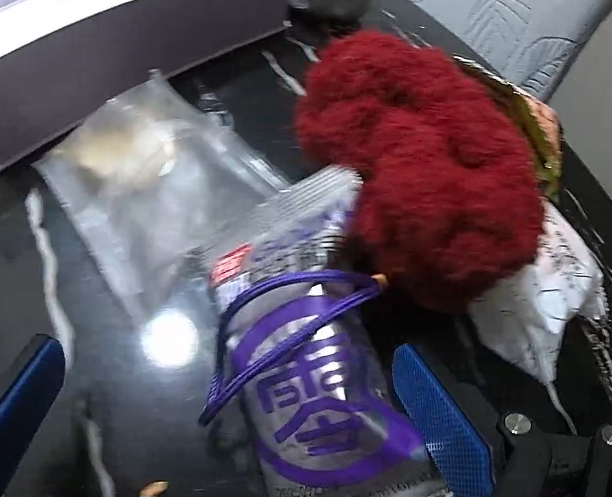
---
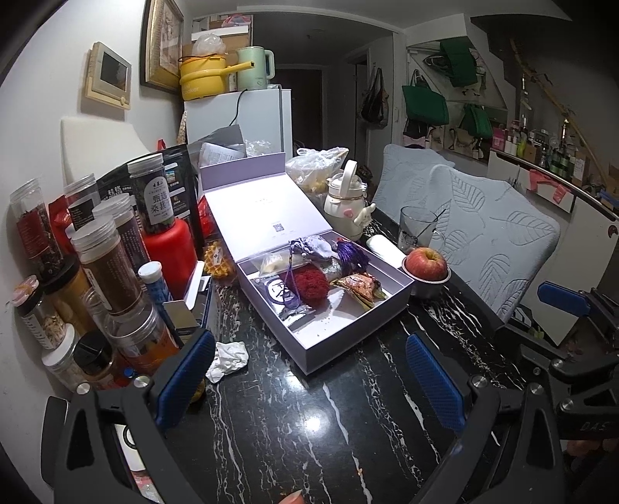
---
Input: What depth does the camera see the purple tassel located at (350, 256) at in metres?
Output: 0.413
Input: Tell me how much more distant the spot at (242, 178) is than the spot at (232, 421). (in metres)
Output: 0.306
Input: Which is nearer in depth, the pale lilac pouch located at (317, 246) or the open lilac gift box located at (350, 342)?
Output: open lilac gift box
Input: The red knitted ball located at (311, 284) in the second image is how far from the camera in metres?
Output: 0.371
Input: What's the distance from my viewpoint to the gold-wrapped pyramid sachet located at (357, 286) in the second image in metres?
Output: 0.371
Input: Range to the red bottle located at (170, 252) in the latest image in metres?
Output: 0.320
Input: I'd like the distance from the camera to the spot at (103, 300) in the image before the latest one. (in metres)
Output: 0.136
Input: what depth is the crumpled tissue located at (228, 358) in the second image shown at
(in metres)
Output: 0.293
